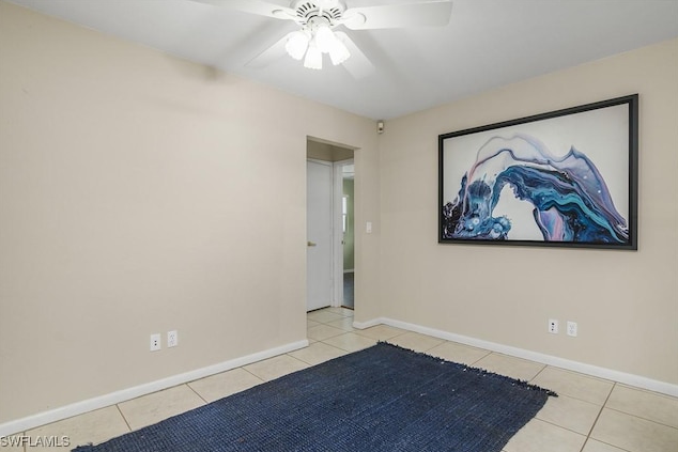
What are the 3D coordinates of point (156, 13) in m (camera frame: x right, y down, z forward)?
(-1.09, -1.28, 2.05)

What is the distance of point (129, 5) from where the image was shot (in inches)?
77.9

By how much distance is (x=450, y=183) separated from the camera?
3.55m

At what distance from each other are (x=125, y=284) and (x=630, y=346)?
3.66m

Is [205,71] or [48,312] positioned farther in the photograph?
[205,71]

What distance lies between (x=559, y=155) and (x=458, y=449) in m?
2.36

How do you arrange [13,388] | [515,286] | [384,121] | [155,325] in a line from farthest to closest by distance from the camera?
[384,121] > [515,286] > [155,325] > [13,388]

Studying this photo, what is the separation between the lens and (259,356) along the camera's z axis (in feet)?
9.98

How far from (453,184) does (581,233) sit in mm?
1200

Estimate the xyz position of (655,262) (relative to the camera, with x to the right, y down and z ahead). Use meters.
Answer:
(2.25, 0.26, 2.44)

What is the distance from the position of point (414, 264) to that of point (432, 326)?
2.29 ft

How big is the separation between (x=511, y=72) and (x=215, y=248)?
9.39 feet

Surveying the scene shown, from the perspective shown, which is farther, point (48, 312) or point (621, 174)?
point (621, 174)

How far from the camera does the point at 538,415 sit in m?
2.16

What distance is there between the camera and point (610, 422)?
6.80ft

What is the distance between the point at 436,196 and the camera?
12.2 feet

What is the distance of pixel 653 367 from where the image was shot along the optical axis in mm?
2451

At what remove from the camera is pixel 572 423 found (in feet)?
6.77

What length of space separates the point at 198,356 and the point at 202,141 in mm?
1697

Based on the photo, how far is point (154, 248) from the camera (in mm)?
2470

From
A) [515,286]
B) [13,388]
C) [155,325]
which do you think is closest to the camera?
[13,388]

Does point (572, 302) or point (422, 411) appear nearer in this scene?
point (422, 411)

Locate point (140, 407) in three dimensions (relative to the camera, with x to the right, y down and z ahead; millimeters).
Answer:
(-1306, 1196, 2244)
